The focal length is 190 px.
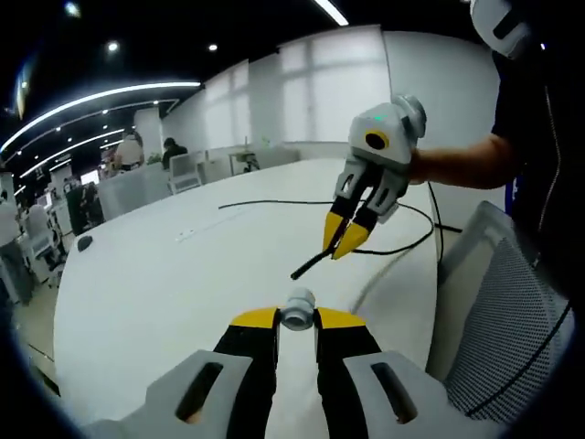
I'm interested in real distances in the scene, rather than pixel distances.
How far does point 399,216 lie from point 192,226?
2.130 ft

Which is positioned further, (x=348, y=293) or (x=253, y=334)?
(x=348, y=293)

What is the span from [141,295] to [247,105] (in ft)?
11.699

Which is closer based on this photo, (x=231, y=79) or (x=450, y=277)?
(x=450, y=277)

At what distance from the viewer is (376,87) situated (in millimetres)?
1795

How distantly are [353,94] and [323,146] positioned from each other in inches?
33.82

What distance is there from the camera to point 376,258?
1.183 ft

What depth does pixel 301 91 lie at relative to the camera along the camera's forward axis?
2.349 metres

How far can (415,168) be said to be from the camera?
0.222 m

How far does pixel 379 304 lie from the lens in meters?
0.253

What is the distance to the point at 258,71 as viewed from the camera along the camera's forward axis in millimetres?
2549

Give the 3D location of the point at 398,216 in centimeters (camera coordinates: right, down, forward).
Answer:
(32.5, -1.9, 55.0)

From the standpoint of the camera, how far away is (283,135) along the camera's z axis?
2820 mm

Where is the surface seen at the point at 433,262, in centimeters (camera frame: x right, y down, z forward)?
(28.6, 8.5, 32.2)

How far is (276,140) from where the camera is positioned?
9.614 feet

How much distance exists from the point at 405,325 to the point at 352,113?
2511mm

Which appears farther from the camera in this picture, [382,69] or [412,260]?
[382,69]

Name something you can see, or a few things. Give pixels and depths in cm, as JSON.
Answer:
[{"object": "small white gland", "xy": [297, 307], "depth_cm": 11.6}]
